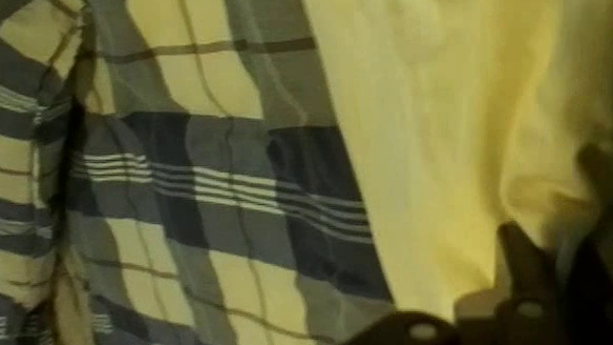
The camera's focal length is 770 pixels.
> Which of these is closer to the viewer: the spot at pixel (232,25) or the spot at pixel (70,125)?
spot at pixel (232,25)
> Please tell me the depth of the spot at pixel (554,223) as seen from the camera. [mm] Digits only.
149
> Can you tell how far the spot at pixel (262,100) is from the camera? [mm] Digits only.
623
